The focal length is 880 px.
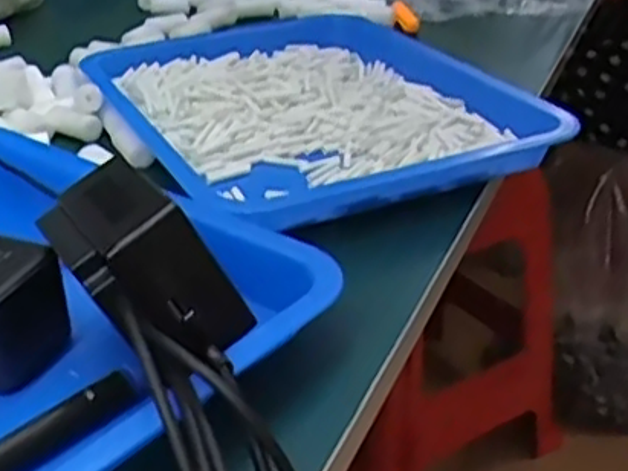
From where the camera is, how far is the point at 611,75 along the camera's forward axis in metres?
1.522

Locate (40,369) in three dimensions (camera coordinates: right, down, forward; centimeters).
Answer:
(-12.4, 6.0, 39.2)

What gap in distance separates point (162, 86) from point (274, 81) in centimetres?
8.5

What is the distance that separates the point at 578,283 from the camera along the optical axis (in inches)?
58.12

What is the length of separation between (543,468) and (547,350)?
18.8 cm

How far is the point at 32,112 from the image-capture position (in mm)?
635

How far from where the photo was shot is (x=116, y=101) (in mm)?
616

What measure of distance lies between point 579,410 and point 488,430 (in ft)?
0.515

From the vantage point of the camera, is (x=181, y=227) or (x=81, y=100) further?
(x=81, y=100)

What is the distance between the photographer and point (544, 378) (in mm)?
1401

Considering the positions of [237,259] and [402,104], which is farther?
[402,104]

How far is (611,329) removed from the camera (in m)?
1.501

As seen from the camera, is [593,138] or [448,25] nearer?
[448,25]

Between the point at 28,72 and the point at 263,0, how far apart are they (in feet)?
1.019

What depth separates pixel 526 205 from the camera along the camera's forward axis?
129.0cm

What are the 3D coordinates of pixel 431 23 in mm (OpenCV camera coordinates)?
(122, -220, 917)

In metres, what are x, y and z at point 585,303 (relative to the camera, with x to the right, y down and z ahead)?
(0.454, 0.114, 1.486)

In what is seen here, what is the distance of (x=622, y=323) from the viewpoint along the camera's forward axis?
150.4 cm

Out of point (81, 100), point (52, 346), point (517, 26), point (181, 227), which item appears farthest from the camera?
point (517, 26)

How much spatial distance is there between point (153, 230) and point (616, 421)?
4.224ft

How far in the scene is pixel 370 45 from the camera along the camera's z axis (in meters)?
0.741

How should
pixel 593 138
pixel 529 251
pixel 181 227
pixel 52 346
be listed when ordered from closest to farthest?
pixel 181 227 → pixel 52 346 → pixel 529 251 → pixel 593 138

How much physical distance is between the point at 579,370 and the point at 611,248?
0.730 ft
